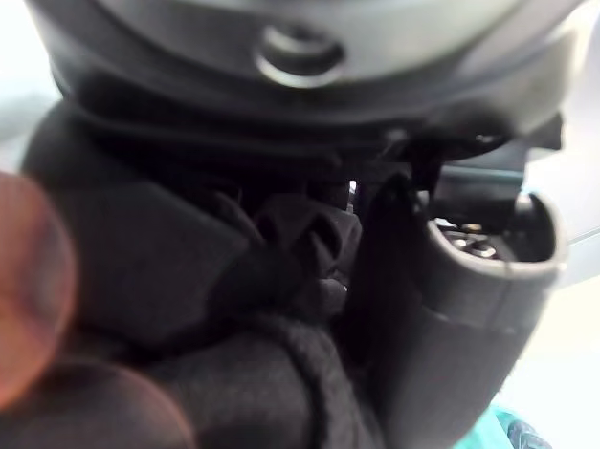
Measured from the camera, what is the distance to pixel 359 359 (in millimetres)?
72

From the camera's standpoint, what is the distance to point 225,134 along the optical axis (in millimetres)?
60

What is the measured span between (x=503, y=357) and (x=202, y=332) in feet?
0.215

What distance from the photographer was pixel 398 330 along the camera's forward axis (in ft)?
0.209

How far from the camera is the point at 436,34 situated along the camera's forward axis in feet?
0.146

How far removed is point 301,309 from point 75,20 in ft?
0.214

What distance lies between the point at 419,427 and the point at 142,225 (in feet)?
0.267

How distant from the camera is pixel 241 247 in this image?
61 millimetres

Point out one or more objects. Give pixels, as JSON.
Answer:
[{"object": "black cloth", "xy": [290, 252]}]

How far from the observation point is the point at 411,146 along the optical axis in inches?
2.38

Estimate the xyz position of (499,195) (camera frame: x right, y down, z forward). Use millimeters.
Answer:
(41, -6, 58)

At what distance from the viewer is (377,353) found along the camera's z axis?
0.069 metres

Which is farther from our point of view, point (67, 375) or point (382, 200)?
point (382, 200)

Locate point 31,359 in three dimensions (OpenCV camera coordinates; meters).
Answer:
(-0.045, 0.023, 0.048)

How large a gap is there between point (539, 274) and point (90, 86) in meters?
0.090

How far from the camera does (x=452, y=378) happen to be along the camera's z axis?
0.203 ft
